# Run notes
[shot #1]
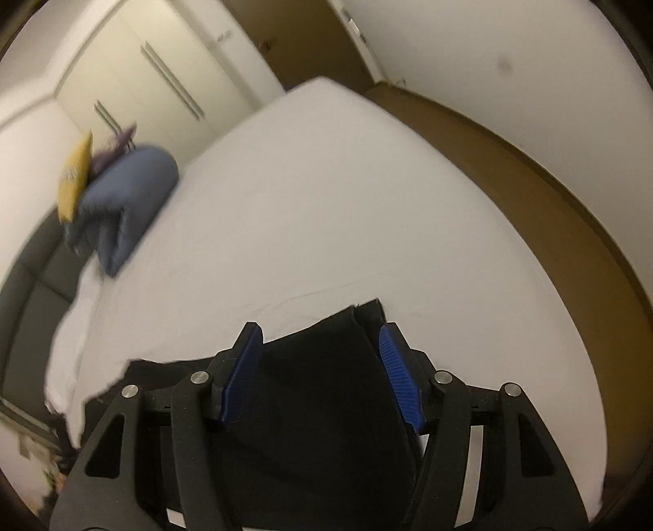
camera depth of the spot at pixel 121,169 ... 54.8 centimetres
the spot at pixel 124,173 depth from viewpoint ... 56.0 centimetres
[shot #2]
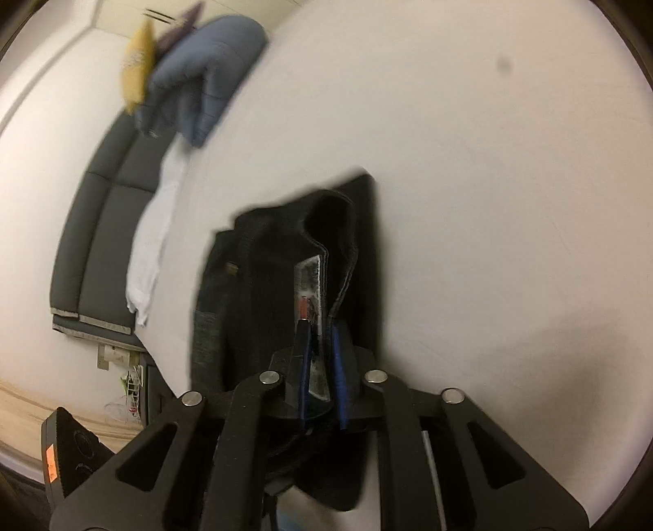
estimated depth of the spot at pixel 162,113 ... 74.8 centimetres
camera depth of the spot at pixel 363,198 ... 17.7 centimetres
